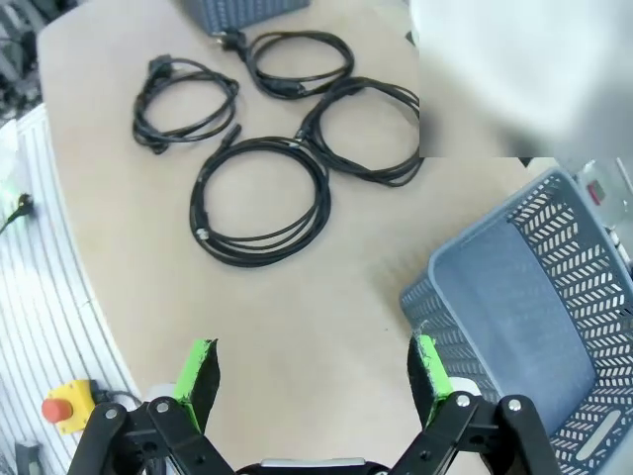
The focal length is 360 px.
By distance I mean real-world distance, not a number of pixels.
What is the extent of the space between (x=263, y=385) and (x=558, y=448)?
0.365m

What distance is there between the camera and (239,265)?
38.8 centimetres

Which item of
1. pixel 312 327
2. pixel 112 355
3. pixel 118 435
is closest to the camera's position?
pixel 118 435

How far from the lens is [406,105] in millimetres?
483

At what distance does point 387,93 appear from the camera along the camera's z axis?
0.485m

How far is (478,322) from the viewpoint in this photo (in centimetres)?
38.9

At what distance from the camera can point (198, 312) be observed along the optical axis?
1.244 feet

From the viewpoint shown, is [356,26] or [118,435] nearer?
[118,435]

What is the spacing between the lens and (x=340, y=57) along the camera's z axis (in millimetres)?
505

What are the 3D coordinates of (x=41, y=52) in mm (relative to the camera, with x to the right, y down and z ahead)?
(-568, -396, 496)

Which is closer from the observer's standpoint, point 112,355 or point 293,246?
point 293,246

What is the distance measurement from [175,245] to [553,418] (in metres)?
0.527

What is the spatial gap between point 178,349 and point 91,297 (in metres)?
0.265

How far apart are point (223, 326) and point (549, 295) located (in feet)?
1.362

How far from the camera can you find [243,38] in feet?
1.578

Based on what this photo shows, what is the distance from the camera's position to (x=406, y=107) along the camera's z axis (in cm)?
48.2

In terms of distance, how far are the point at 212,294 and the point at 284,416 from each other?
15.6 cm

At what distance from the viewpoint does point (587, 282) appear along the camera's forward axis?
1.137 feet

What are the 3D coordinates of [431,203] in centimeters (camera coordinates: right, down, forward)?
(14.6, -5.3, 43.6)

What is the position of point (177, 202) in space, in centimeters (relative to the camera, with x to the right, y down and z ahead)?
(-17.2, -5.3, 41.6)

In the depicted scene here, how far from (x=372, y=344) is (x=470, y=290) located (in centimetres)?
13.6

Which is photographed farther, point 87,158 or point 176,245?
point 87,158

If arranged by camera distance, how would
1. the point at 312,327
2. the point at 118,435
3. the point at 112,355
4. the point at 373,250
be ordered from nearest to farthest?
the point at 118,435, the point at 312,327, the point at 373,250, the point at 112,355
